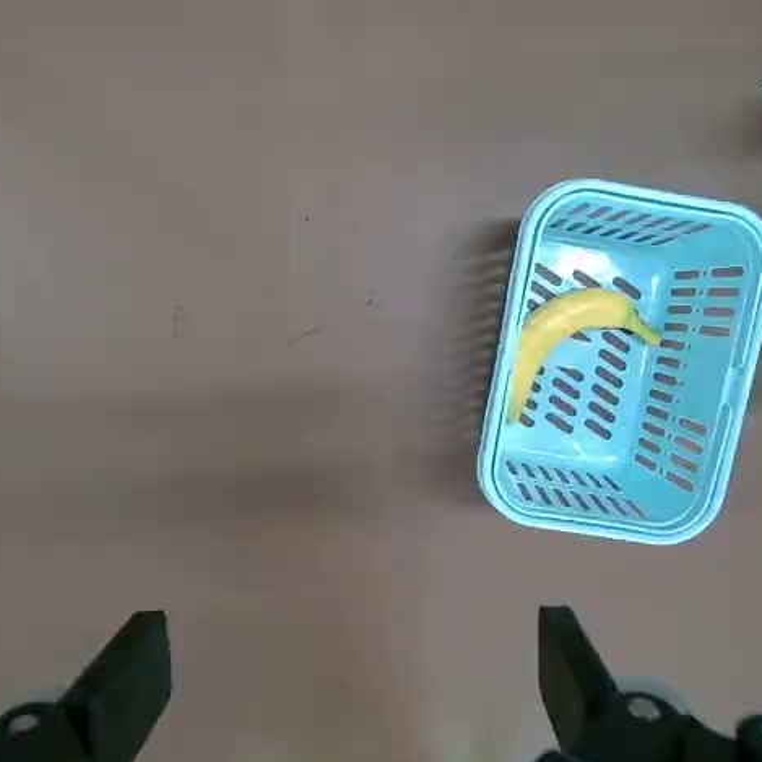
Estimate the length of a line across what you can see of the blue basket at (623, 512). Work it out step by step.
Physical size ≈ 27.8 cm
Edge pixels: (591, 535), (651, 188)
Apparent size = √((651 - 591)² + (535 - 188)²) = 352 px
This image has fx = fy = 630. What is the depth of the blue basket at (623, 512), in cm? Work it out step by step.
Distance from the camera = focal length · physical size / apparent size = 630 · 27.8 / 352 = 49.8 cm
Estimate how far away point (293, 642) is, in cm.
67.8
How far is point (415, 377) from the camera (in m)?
0.641
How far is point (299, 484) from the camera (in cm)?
65.5
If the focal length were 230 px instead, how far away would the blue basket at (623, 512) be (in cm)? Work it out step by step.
Distance from the camera = focal length · physical size / apparent size = 230 · 27.8 / 352 = 18.2 cm
